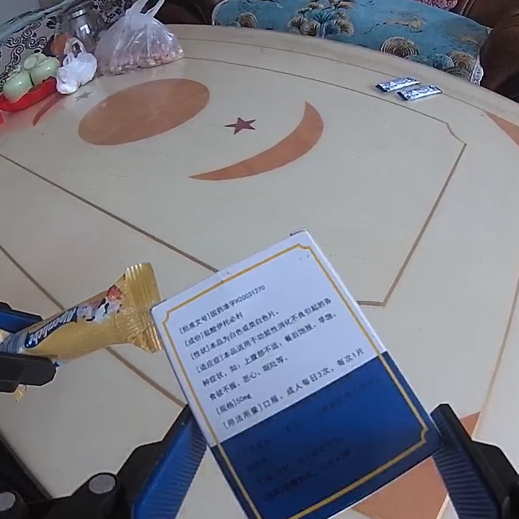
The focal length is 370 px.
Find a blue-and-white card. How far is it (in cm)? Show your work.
Pixel: (306, 411)
Endpoints: (203, 432), (378, 338)
Apparent span = √((378 - 203)² + (432 - 338)²) = 199 px
Physical span ≈ 5.9 cm
Distance from the camera = focal length × physical span / apparent span = 370 × 5.9 / 199 = 11.0 cm
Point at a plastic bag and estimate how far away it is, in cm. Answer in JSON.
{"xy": [138, 40], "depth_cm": 49.8}
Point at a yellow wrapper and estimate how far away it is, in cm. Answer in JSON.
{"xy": [115, 316], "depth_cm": 15.9}
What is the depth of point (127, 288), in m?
0.161
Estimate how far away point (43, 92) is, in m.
0.483
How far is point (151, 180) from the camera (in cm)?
36.0
